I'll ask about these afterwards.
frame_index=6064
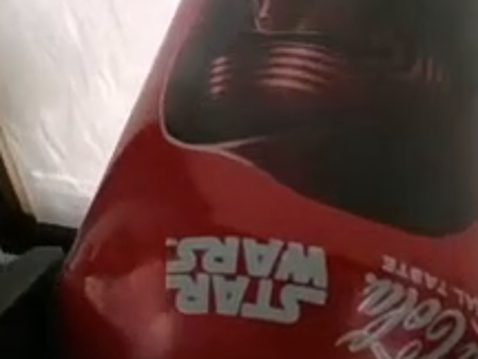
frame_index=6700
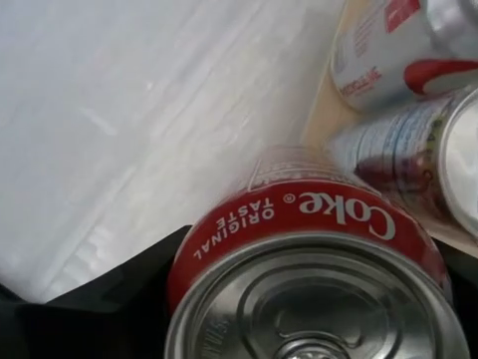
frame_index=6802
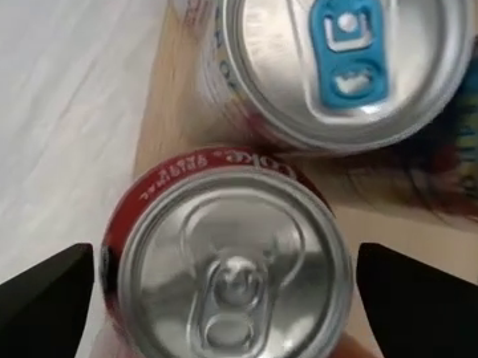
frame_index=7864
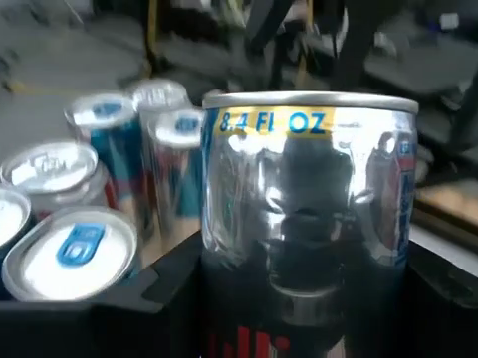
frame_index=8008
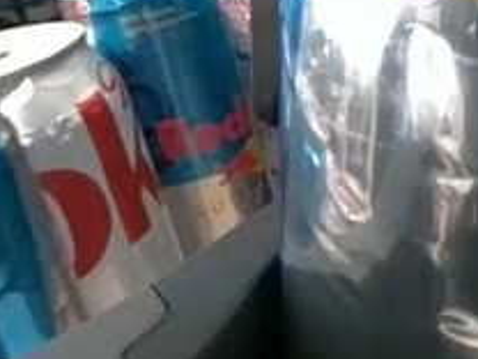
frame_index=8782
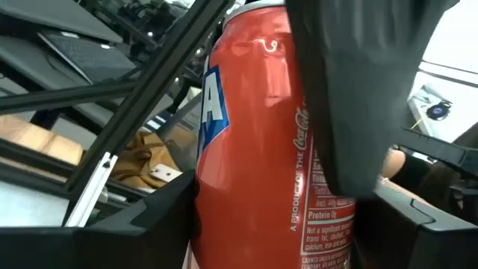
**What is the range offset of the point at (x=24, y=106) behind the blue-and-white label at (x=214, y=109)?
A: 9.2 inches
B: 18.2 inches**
A

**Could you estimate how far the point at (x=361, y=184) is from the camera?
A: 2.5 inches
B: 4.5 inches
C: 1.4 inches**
A

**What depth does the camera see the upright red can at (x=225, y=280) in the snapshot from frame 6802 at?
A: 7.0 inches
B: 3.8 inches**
B

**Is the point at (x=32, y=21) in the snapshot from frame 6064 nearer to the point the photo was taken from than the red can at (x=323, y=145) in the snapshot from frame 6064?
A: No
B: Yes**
A

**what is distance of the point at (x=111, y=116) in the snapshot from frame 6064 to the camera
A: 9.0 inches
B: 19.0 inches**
A

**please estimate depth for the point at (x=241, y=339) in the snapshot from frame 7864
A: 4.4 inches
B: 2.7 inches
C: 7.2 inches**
B

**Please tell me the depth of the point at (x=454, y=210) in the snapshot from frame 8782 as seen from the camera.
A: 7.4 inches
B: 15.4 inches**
B

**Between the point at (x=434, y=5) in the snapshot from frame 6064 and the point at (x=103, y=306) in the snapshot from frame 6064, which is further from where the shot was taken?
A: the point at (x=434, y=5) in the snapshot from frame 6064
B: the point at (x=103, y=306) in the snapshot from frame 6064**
A

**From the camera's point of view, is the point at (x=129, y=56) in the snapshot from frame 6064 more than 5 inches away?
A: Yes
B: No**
A

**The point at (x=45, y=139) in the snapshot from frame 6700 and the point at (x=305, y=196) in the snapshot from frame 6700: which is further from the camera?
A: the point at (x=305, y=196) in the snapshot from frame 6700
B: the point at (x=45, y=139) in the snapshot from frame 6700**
B

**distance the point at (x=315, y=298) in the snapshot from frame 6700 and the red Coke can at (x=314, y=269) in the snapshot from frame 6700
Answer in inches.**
0.3 inches

